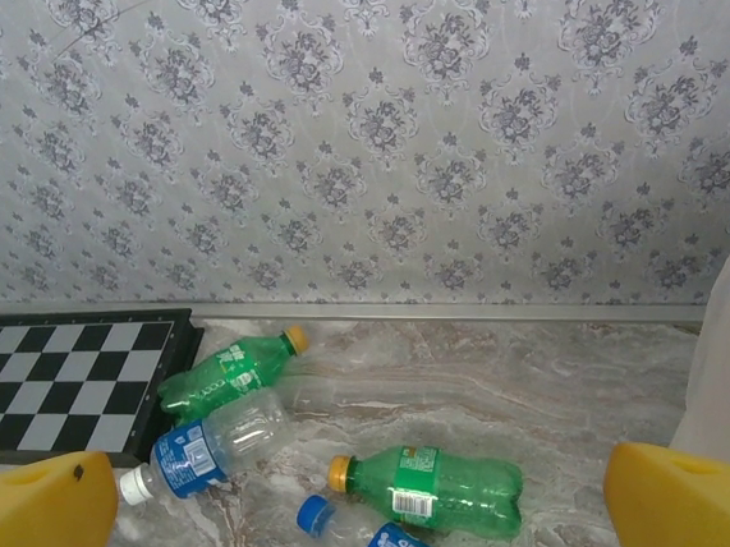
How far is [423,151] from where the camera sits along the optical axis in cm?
46.5

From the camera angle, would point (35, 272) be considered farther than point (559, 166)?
Yes

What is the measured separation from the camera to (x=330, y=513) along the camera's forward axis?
16.38 inches

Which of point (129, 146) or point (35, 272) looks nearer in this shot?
point (129, 146)

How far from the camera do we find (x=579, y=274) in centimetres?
55.0

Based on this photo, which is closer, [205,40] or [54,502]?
[54,502]

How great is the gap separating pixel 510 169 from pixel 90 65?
1.287 feet

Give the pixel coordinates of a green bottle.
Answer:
[436,488]

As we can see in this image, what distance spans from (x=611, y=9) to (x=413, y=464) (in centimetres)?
37.3

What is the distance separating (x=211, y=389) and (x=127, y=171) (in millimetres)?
248

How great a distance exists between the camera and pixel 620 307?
1.836 ft

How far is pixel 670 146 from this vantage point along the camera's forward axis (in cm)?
42.9

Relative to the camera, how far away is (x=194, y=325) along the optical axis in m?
0.628

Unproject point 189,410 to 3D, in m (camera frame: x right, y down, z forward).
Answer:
(-0.175, 0.137, 0.490)

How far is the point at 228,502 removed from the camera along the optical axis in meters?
0.466

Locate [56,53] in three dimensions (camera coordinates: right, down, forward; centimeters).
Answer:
(-27.3, -19.6, 43.7)

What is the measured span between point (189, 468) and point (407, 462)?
0.638ft

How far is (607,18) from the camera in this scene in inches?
14.32
